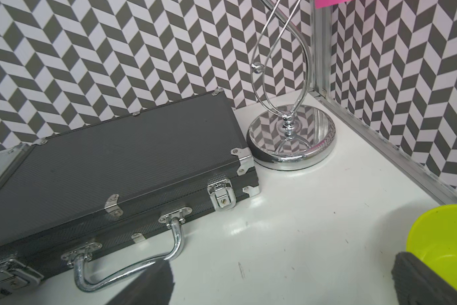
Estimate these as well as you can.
**Question:** What about the large ribbed black case @ (151, 156), within 500 mm of the jaw tips?
**Answer:** Yes.

**Question:** left or right of the jaws: the chrome handle @ (82, 256)
**Answer:** Left.

**Question:** How far forward, along the gripper's axis, is the chrome handle @ (82, 256) from the tips of the jaws? Report lengths in mm. No need to be exact.
**Answer:** About 107 mm.

